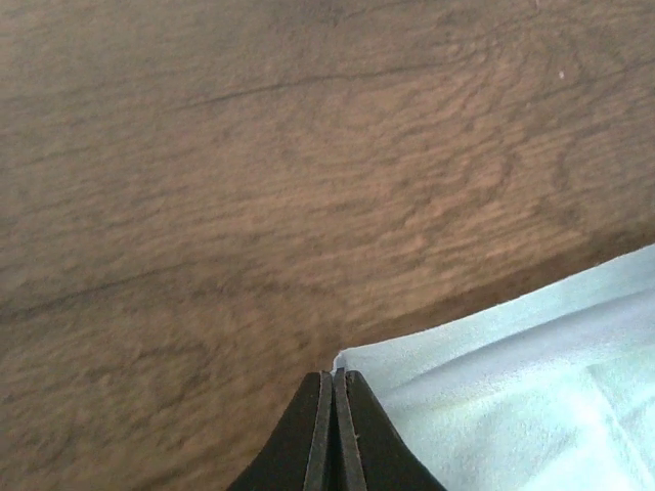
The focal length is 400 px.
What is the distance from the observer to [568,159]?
0.119 metres

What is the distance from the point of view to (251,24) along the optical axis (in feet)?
0.400

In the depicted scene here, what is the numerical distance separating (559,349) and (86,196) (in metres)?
0.132

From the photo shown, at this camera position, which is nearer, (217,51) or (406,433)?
(406,433)

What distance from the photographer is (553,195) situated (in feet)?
0.382

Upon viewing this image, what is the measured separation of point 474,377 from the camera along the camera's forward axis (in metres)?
0.102

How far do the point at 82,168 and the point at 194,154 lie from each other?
0.030 meters

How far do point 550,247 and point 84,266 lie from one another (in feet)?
0.412

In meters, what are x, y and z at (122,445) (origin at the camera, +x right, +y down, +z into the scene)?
(-0.049, 0.046, 0.093)

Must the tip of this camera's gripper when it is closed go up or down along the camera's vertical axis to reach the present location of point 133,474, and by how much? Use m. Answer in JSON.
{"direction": "down", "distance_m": 0.017}

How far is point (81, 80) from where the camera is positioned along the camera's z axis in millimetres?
113

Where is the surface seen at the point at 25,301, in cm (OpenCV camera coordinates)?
(-7.6, 1.3, 9.9)

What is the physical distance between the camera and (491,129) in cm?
12.0

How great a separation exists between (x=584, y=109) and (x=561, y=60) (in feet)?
0.060

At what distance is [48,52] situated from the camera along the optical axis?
0.375 ft

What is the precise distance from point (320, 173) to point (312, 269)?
1.08 inches

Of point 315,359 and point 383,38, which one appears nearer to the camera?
point 315,359

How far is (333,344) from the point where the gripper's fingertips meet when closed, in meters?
0.013

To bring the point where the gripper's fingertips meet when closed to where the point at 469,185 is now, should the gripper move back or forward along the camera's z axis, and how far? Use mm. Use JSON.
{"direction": "forward", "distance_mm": 20}

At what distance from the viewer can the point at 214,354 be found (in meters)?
0.099

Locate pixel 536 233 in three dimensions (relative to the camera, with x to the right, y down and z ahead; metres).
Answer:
(0.058, -0.004, 0.113)

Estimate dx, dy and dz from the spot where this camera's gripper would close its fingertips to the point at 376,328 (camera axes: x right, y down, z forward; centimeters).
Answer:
(1.1, -1.4, 0.9)

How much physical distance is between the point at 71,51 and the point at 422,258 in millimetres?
117

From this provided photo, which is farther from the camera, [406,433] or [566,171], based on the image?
[566,171]

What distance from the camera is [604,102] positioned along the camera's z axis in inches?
4.92
